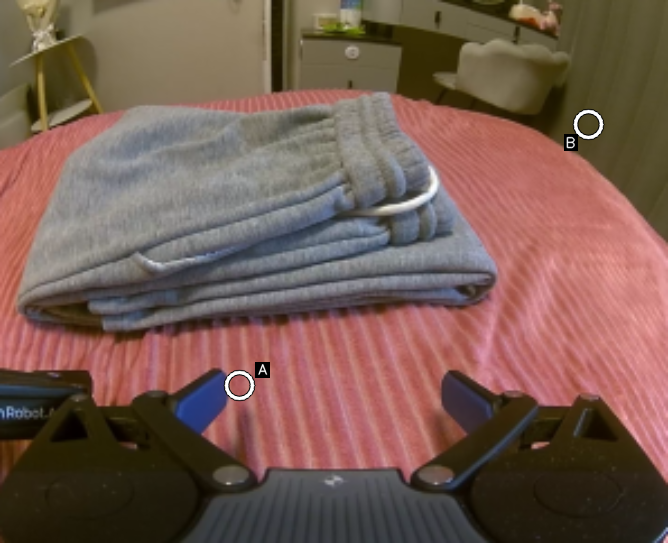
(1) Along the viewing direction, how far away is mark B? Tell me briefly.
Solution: Around 1131 mm.
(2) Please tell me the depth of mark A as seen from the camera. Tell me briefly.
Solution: Roughly 179 mm from the viewpoint.
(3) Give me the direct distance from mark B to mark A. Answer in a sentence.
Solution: I'd say 1689 mm.
